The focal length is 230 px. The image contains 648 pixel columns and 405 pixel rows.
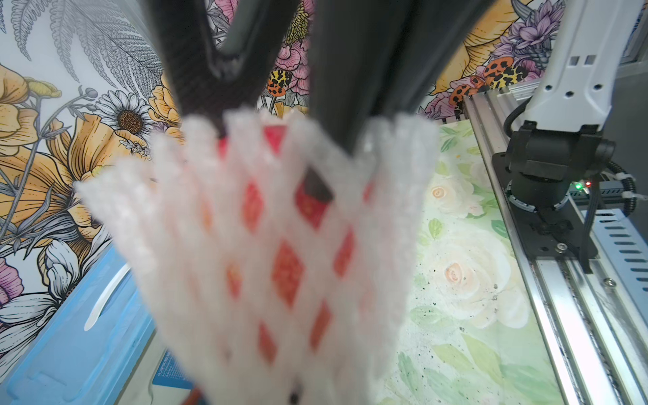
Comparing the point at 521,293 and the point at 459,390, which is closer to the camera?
the point at 459,390

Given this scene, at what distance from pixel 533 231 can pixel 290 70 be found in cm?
61.0

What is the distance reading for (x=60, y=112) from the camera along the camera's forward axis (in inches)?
18.09

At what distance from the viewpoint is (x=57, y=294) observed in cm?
43.1

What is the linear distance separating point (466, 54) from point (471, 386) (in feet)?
1.919

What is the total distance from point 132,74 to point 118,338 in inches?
23.18

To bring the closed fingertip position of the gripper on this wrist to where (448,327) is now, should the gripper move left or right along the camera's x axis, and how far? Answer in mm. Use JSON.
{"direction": "right", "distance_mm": 177}

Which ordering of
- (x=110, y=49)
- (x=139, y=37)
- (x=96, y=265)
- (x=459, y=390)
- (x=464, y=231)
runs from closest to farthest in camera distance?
(x=459, y=390) < (x=464, y=231) < (x=96, y=265) < (x=110, y=49) < (x=139, y=37)

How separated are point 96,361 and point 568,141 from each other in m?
0.611

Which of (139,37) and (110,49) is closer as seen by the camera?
(110,49)

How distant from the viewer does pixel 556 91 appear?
236mm

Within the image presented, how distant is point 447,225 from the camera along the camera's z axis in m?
0.393

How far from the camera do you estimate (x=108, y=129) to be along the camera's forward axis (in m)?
0.527

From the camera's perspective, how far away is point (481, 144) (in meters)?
0.468

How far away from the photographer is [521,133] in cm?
27.4

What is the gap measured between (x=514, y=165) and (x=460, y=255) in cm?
14.1

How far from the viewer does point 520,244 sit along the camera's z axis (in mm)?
333

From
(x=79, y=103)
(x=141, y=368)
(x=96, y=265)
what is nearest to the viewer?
(x=141, y=368)

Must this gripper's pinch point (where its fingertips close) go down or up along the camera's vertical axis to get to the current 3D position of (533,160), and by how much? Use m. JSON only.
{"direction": "up", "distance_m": 0.092}

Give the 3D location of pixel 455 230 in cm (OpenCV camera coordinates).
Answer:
(23.3, 5.5, 38.3)

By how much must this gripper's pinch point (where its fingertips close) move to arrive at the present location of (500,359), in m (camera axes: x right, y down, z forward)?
(0.217, 0.131, 0.174)

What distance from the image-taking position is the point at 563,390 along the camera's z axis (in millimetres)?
238

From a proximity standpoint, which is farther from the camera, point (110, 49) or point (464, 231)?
point (110, 49)

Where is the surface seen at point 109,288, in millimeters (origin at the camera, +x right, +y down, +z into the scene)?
(-329, 137, 361)

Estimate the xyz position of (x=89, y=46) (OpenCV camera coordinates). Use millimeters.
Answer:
(-513, -315, 511)

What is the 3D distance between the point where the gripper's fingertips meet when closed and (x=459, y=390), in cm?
29.0

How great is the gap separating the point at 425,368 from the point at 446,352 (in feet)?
0.110
